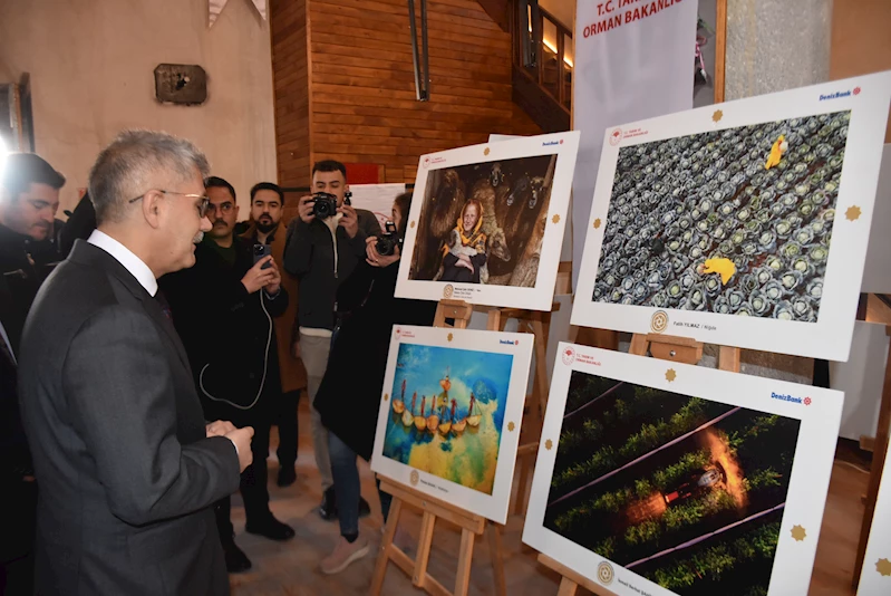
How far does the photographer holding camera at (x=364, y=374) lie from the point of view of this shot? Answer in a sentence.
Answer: The depth is 10.0 ft.
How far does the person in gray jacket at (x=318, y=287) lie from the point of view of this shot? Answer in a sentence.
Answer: The depth is 11.9 ft.
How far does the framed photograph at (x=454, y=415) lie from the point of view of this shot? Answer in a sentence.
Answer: The depth is 8.4 ft.
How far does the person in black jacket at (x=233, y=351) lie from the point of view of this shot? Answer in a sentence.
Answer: The depth is 10.2 ft.
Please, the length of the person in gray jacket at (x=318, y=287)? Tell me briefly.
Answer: Around 5.5 ft long.
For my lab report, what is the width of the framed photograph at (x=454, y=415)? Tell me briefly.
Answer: Maybe 1.9 ft.
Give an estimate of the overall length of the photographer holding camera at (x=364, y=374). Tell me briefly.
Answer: Somewhere around 5.0 ft.
